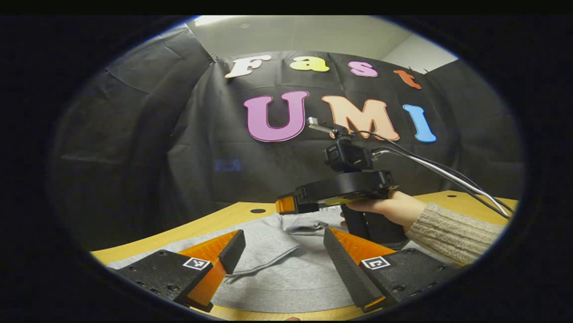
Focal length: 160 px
Tell me the distance between the camera and the surface at (348, 241). Measure in inches. Tell me briefly.
About 4.0 inches.
How much distance lies between the surface at (218, 71) and the surface at (318, 147), point to point (inches)? Tell me briefly.
Close to 28.5 inches.
What distance separates the surface at (247, 197) from the surface at (280, 175) (inches)? Tell me briefly.
Around 7.0 inches, point to point.
